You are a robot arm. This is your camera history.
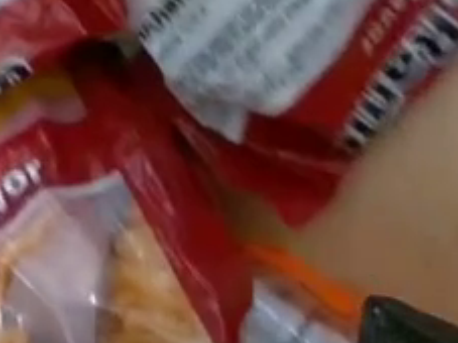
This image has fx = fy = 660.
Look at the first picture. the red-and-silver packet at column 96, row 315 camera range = 11.8 cm.
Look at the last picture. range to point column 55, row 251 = 11.8 cm.
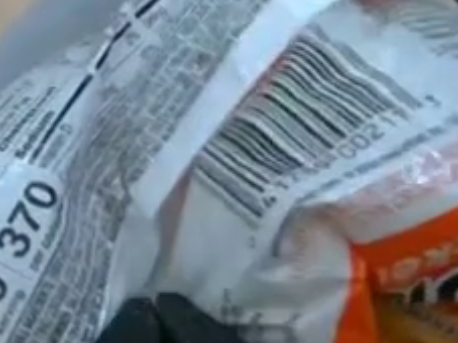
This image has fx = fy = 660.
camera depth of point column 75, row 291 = 9.3 cm.
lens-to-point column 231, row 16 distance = 11.4 cm.
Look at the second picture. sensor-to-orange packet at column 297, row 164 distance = 10.1 cm.
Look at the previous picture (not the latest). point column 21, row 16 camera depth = 11.6 cm.
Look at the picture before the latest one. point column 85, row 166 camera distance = 12.1 cm.
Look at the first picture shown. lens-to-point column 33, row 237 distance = 11.8 cm.
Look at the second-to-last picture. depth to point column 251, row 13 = 12.5 cm.
